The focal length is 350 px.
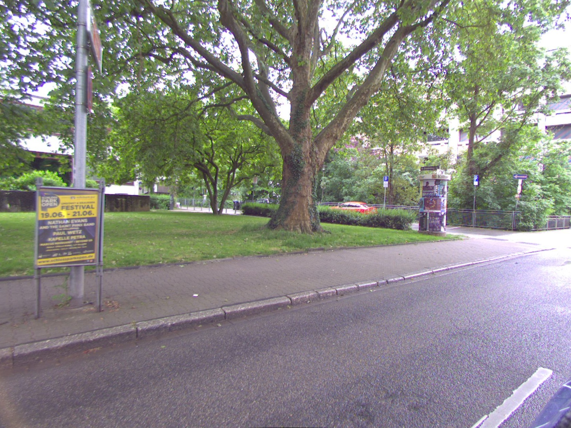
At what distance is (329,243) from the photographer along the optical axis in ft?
35.5

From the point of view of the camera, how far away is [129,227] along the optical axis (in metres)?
13.7

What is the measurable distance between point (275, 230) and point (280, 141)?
284cm

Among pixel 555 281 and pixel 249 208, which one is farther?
pixel 249 208

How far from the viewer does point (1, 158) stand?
13072 millimetres

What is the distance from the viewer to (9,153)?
42.4ft

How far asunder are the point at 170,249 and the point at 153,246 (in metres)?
0.66

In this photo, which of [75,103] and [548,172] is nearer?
[75,103]

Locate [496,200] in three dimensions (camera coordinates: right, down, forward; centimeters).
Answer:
(1441, -87, 2405)

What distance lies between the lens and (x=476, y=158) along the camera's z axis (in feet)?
83.0

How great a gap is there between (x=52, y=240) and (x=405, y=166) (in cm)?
3404

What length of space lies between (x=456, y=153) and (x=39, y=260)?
122 feet

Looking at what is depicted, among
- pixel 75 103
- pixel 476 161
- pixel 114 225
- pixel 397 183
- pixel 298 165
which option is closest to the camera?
pixel 75 103

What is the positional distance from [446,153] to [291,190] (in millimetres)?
28274

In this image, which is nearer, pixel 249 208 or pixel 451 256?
pixel 451 256

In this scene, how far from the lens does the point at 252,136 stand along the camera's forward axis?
84.4 feet

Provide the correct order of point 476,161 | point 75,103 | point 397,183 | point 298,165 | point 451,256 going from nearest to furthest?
1. point 75,103
2. point 451,256
3. point 298,165
4. point 476,161
5. point 397,183

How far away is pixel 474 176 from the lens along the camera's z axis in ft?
81.5

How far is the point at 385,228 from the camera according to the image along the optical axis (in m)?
17.3

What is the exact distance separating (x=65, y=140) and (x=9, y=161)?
196 cm

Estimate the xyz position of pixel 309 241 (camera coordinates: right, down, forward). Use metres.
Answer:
(0.70, 0.79, 10.64)

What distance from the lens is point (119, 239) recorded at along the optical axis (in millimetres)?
9951

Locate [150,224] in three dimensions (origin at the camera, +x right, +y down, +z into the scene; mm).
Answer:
(-5762, 410, 15174)
